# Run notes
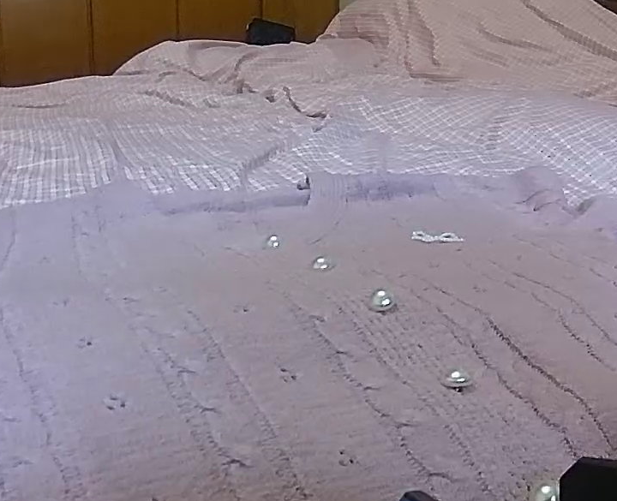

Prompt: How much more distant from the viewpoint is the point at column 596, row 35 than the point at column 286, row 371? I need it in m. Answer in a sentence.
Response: It's 1.037m farther away.

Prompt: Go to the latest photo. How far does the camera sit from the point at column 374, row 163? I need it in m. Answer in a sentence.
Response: The point at column 374, row 163 sits about 0.694m away.

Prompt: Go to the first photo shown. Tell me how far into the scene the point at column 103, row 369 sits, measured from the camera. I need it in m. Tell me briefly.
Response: Estimated at 0.249m.

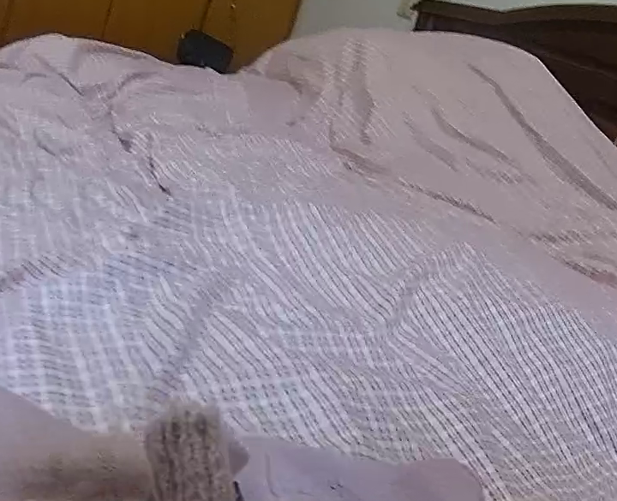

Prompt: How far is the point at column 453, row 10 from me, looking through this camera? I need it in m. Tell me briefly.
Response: Depth: 2.029m.

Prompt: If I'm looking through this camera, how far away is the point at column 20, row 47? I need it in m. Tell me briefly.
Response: Around 1.195m.

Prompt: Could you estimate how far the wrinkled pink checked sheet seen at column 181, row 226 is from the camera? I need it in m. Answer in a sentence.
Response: Its depth is about 0.541m.

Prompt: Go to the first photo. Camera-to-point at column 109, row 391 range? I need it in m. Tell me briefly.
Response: Estimated at 0.236m.

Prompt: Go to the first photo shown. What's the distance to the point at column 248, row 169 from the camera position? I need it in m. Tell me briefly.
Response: 0.642m from the camera.

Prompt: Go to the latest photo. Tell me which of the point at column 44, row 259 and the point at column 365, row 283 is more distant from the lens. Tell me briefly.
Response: Farther: the point at column 365, row 283

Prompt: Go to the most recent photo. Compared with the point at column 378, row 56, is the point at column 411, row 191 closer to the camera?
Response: Yes

